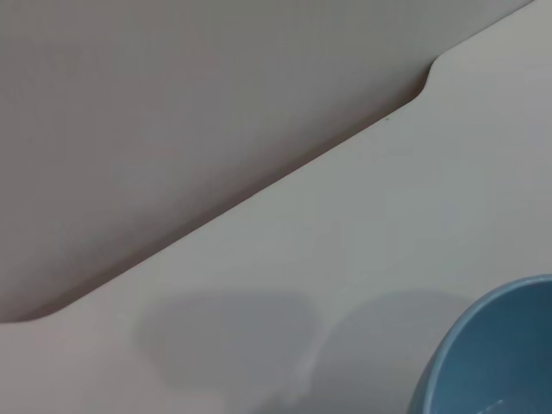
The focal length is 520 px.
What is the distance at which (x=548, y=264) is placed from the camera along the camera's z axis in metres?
0.34

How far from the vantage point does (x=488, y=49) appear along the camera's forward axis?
0.45 meters

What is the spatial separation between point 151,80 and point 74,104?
40mm

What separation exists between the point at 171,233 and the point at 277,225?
80 mm

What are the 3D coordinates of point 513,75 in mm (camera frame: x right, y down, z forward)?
(198, -109, 432)

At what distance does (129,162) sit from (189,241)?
72 mm

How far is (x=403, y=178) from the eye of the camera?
377 mm

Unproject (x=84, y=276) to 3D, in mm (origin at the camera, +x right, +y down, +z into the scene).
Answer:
(-123, 45, 352)

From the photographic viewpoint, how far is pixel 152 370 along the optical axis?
0.30 meters

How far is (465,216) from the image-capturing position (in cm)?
35.9

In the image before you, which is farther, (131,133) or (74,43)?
(131,133)

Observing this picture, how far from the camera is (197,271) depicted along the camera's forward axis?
33.7 centimetres

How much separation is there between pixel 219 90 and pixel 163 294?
0.427ft

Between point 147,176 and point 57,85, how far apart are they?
92mm

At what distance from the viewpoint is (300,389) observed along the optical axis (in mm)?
296

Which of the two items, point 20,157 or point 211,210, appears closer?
point 20,157

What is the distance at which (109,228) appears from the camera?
0.33 m

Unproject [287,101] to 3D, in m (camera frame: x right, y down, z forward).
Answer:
(0.012, -0.073, 0.355)

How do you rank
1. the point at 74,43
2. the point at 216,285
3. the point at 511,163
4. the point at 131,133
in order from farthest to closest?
the point at 511,163 > the point at 216,285 > the point at 131,133 > the point at 74,43

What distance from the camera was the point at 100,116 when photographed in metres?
0.27

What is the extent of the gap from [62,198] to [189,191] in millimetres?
89

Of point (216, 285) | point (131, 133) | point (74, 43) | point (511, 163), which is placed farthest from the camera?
point (511, 163)
